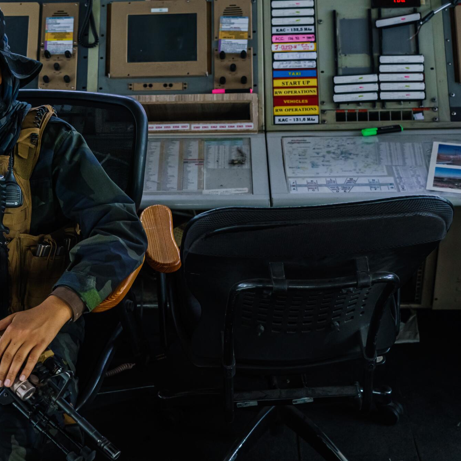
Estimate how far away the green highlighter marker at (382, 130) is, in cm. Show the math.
Edge pixels: (361, 133), (402, 128)
Actual size parallel to the image plane: about 15.8 cm
Apparent size = sqrt((402 - 361)^2 + (133 - 128)^2) = 41 px
Focal length: about 530 px
Depth = focal length * actual size / apparent size = 530 * 15.8 / 41 = 204.2 cm
